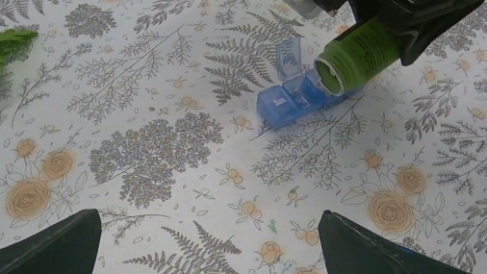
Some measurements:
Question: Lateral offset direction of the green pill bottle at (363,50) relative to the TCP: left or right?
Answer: Right.

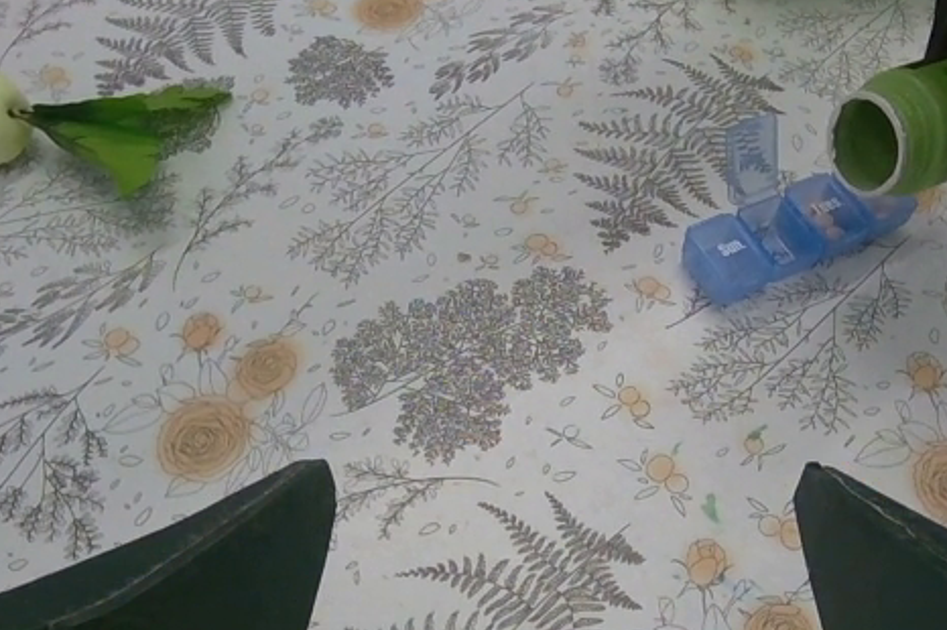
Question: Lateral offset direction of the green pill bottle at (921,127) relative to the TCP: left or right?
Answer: Right.

